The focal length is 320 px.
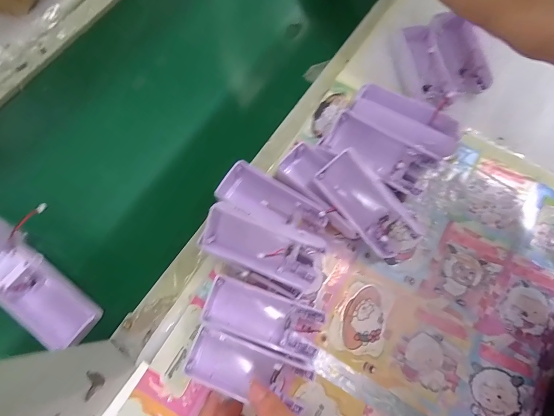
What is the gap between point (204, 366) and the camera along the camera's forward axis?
0.290 m

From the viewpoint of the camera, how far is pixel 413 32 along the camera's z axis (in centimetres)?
39.2

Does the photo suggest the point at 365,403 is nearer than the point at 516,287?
Yes

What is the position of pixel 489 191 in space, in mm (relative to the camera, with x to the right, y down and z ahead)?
(234, -19, 354)

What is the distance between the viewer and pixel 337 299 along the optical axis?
0.317 meters

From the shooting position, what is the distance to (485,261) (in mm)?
333

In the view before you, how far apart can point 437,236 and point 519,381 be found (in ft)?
0.485

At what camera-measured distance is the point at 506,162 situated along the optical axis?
1.187ft

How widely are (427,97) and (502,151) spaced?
105 mm

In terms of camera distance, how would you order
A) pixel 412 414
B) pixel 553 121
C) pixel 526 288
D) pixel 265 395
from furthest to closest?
1. pixel 553 121
2. pixel 526 288
3. pixel 412 414
4. pixel 265 395

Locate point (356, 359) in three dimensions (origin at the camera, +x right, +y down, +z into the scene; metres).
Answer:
(0.074, 0.143, 0.302)

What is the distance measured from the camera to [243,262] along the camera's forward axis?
293mm

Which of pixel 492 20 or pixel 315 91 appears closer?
pixel 492 20

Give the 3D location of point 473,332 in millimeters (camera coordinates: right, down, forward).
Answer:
(191, 120, 311)

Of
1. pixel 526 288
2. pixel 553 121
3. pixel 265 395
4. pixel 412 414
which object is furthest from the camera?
pixel 553 121

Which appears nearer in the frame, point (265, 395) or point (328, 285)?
point (265, 395)

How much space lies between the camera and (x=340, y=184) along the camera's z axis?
310mm

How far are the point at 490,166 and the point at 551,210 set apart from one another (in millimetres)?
77

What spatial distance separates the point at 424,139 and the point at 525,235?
154 mm

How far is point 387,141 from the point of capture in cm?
32.7

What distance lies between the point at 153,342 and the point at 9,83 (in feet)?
1.219

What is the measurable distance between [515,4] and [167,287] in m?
0.417

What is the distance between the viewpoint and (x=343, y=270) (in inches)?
12.83
